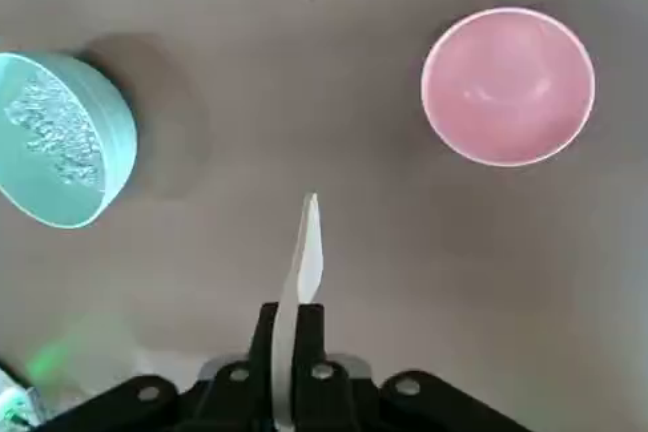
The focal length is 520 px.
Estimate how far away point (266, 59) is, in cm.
50.2
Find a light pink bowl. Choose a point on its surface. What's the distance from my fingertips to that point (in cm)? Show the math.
Where the fingertips would meet: pixel (296, 324), depth: about 15.6 cm
Light pink bowl: pixel (507, 81), depth: about 41.3 cm
Ahead = object depth - fingertip depth = 41.3 - 15.6 = 25.7 cm
Right of the fingertips: about 15.5 cm
Down from the fingertips: about -10.5 cm
Total distance = sqrt(ahead^2 + right^2 + down^2) = sqrt(25.7^2 + 15.5^2 + (-10.5)^2) = 31.8 cm
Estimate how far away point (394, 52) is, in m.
0.450
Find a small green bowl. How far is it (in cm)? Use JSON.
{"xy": [23, 174], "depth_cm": 59.5}
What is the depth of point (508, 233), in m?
0.476
